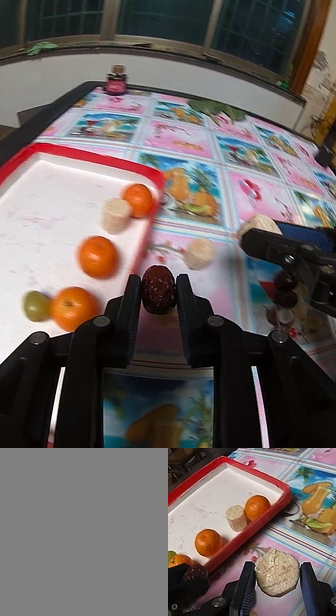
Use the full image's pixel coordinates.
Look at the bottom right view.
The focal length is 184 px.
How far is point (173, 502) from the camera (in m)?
0.328
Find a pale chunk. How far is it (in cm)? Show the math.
Location: (277, 576)
Endpoints: (277, 549), (277, 597)
Size in pixels = 597 - 549 = 48 px
Actual size: about 3.1 cm
Distance from the camera = focal length * actual size / size in pixels = 184 * 3.1 / 48 = 11.9 cm
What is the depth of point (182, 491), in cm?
33.4
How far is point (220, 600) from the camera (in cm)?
7.8
